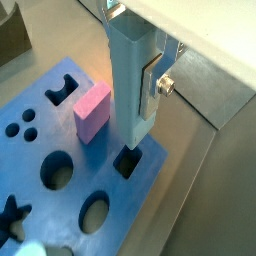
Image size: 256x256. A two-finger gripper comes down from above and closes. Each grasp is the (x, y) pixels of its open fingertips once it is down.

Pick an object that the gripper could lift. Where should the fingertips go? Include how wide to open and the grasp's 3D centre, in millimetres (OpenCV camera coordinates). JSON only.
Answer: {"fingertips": [[80, 92], [107, 142]], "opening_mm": 76, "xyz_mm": [-46, -14, 227]}

